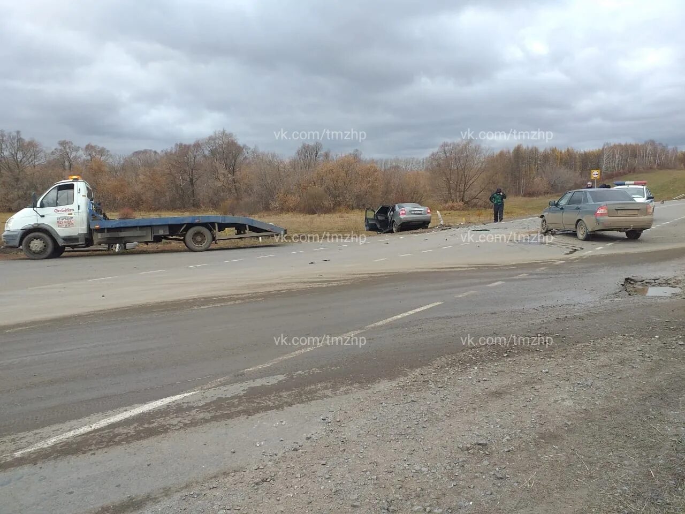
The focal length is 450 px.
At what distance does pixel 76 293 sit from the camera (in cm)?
952

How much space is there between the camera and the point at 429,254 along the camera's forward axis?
1416 cm

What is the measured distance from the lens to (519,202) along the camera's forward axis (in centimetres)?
6581

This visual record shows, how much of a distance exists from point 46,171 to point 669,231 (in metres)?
75.3

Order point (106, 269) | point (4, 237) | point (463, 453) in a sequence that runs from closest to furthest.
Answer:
point (463, 453), point (106, 269), point (4, 237)

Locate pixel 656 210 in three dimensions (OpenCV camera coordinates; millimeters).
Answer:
(19928, -2939, 28297)

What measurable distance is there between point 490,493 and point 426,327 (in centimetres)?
344

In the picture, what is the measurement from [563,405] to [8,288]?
38.4 ft

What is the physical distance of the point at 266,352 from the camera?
5.38 m

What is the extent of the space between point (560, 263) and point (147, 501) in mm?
10756

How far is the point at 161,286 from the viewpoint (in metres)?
10.0

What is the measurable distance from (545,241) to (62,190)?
17599 mm

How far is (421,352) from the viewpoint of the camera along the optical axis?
5184 millimetres

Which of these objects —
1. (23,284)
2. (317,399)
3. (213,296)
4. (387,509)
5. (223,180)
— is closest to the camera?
(387,509)

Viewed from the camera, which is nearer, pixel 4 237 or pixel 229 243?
pixel 4 237

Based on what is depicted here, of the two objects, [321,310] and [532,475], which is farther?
[321,310]

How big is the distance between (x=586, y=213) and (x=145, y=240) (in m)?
15.8

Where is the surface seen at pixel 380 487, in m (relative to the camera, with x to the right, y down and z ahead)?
(0.24, 1.45, 2.81)

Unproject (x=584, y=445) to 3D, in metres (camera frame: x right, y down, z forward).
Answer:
(1.72, 1.35, 3.18)

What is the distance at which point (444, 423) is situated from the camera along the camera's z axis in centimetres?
356

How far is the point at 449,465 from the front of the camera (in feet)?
9.88

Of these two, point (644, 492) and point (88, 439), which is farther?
point (88, 439)

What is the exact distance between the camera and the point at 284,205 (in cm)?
6194
